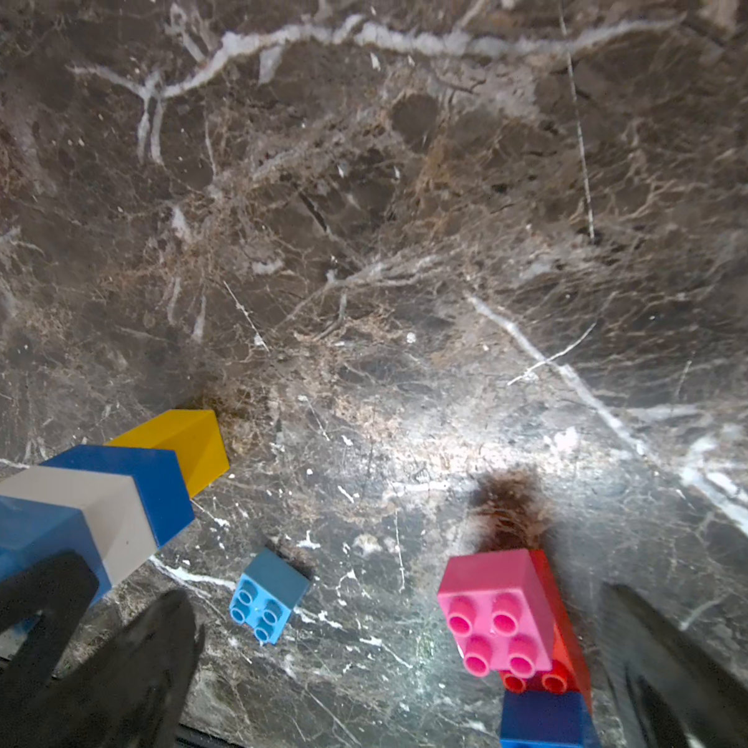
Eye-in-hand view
Comparing the small light-blue brick at x=268, y=596 and the blue brick at x=546, y=720, the more distant object is the small light-blue brick.
The small light-blue brick at x=268, y=596 is approximately 0.033 metres in width.
